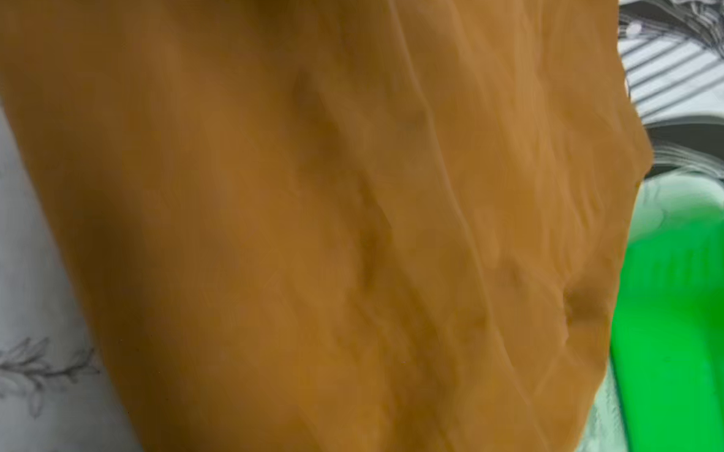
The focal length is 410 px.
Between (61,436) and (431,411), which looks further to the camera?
(431,411)

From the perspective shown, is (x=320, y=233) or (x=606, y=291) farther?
(x=606, y=291)

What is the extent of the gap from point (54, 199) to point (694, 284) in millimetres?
490

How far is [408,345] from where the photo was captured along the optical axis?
122mm

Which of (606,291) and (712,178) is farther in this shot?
(712,178)

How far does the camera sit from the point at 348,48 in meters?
0.119

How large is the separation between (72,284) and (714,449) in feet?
1.803

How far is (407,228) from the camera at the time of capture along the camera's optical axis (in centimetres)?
12.4

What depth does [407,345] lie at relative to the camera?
4.78 inches

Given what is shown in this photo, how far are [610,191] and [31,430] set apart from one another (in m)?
0.342

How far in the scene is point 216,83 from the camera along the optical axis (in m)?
0.092

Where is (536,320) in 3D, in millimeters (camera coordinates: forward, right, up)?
(201, 75, -41)

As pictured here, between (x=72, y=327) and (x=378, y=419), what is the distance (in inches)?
3.19

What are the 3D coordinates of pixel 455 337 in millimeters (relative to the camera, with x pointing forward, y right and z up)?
(128, 26, -32)

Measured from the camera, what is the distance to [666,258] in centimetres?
47.1

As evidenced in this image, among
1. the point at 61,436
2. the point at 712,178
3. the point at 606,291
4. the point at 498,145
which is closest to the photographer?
the point at 61,436

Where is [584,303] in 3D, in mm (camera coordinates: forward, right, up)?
(265, 122, -44)

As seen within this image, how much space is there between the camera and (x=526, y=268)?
0.204 meters

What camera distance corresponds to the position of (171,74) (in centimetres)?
8.5

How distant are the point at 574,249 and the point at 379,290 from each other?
187 millimetres

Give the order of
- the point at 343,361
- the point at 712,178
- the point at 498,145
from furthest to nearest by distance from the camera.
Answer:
the point at 712,178, the point at 498,145, the point at 343,361

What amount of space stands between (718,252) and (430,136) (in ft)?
1.358

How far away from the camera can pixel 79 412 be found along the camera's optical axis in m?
0.070
